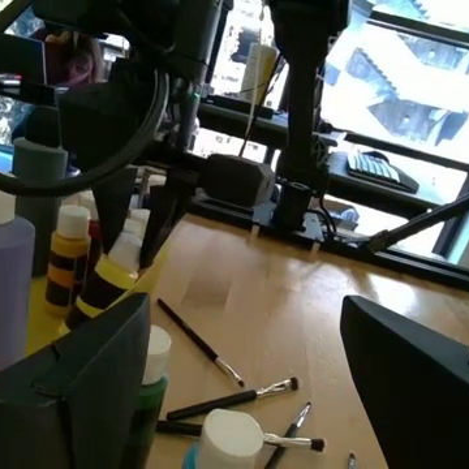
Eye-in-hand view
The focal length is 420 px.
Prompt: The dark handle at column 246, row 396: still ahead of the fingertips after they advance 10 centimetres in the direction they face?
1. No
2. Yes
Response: 2

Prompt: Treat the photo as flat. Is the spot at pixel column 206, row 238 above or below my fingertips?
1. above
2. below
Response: 1

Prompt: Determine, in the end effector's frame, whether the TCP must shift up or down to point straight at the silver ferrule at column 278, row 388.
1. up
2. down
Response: 2

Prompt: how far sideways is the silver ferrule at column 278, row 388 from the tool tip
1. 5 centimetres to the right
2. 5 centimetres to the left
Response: 1

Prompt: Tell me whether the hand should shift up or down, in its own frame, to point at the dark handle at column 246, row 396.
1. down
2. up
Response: 1

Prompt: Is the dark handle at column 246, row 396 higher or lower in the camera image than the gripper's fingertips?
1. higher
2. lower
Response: 2

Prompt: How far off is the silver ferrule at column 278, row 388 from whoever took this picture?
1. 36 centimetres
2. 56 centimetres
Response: 1

